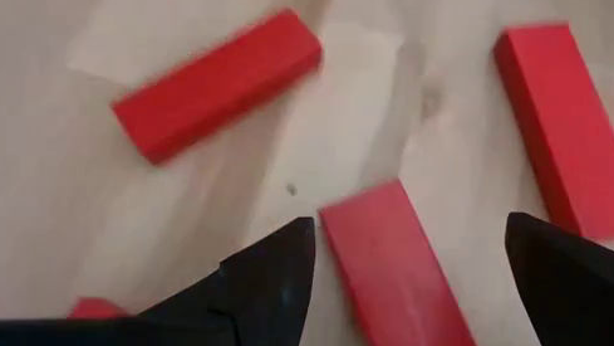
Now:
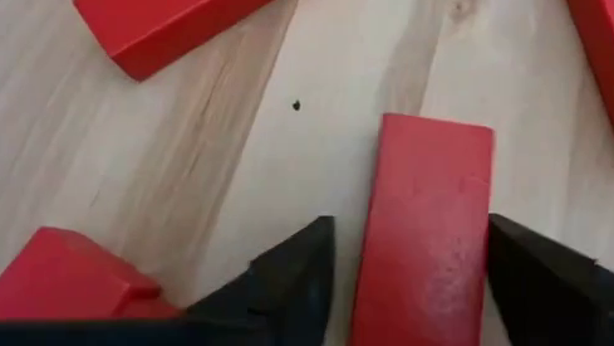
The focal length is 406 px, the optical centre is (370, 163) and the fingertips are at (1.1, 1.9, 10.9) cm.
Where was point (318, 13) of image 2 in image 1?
[311, 107]
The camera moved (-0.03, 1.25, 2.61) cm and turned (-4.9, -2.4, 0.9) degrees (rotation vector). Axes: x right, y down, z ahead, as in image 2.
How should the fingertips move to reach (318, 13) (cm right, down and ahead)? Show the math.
Match in image 1: (311, 107)
Lens distortion: small
Without the rotation = (311, 107) rotated by (4.9, 2.4, -0.9) degrees = (326, 72)
Parallax in y = 72 - 13 = 59 px
Pixels from centre = 72 - 163 = -91 px
Depth = (focal length * move down - pixels from centre * move ahead) / parallax = (406 * 1.25 - (-91) * 2.61) / 59 = (507.5 - (-237.51)) / 59 = 745.01 / 59 = 12.6 cm
Right of the camera = (x - centre x) * depth / focal length = (318 - 370) * 12.6 / 406 = -1.6 cm
Down from the camera = (y - centre y) * depth / focal length = (13 - 163) * 12.6 / 406 = -4.7 cm
Offset = (right, down, depth) - fingertips = (-1.6, -4.7, 12.6) - (1.1, 1.9, 10.9) = (-2.7, -6.6, 1.7) cm
Between the fingers? no
